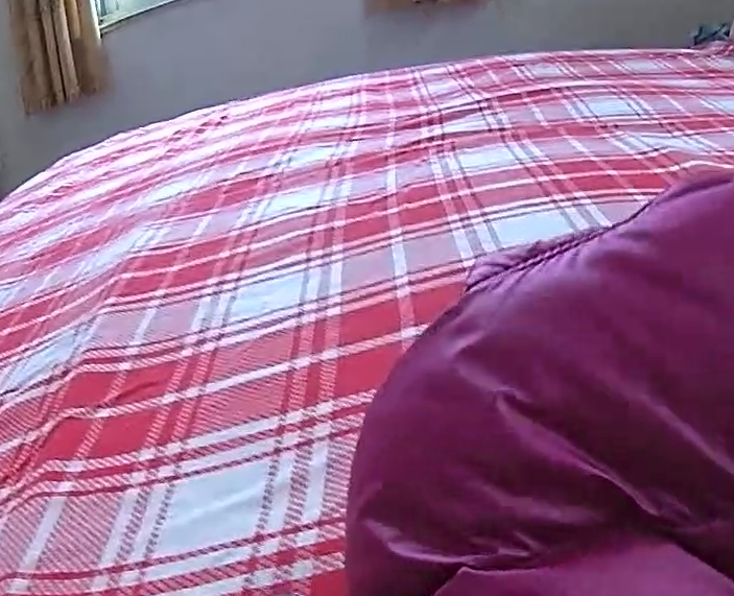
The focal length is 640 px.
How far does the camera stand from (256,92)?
79.17 inches

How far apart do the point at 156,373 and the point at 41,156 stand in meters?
2.165

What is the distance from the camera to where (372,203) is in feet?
1.563

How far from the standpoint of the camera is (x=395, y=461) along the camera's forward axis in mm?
105

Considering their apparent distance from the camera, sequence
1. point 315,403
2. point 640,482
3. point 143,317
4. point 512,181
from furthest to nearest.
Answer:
point 512,181
point 143,317
point 315,403
point 640,482

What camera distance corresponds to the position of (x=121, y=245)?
0.535 meters

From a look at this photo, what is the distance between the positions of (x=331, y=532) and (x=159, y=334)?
8.01 inches

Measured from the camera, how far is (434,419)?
4.06 inches

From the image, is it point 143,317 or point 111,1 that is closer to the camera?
point 143,317

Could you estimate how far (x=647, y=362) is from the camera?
0.302 ft

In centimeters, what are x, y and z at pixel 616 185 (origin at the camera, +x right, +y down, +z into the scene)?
(16.9, -8.3, 42.3)

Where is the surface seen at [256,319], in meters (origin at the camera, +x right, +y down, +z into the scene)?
(-0.061, 0.010, 0.352)

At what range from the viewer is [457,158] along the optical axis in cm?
53.8

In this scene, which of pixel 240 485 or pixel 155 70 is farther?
pixel 155 70

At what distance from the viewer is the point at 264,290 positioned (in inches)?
15.09

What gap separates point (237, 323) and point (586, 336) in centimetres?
27.8

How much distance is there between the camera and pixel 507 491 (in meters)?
0.093

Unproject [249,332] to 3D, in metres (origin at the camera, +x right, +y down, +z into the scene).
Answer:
(-0.063, 0.016, 0.342)

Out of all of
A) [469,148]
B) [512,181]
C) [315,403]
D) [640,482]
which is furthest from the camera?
[469,148]

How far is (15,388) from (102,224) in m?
0.301

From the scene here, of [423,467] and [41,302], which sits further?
[41,302]

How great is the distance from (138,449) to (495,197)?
0.926 feet
